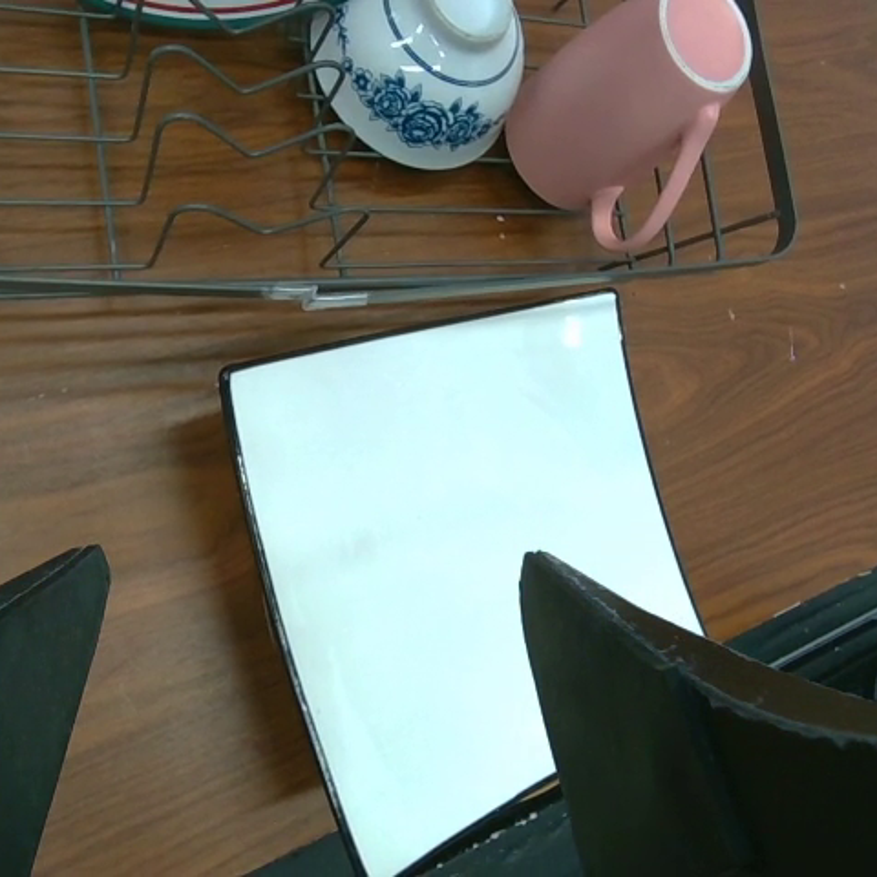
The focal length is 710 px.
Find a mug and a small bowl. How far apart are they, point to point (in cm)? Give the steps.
Mug: pixel (636, 90), depth ≈ 33.6 cm
Small bowl: pixel (433, 68), depth ≈ 33.4 cm
Offset in the image plane ≈ 9.7 cm
Depth offset = 33.6 - 33.4 = 0.2 cm
Total distance = √(offset in the image plane² + depth offset²) = √(9.7² + 0.2²) = 9.7 cm
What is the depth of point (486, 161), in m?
0.42
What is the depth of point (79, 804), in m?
0.31
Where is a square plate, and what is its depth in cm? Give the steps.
Pixel: (417, 457)
Edges: (411, 331), (529, 789)
Apparent size = √((529 - 411)² + (789 - 331)²) = 473 px
Actual size ≈ 21.0 cm
Depth = focal length × actual size / apparent size = 710 × 21.0 / 473 = 31.5 cm
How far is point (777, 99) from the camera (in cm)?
54.1
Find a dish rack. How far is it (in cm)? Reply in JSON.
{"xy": [35, 147], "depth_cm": 32.9}
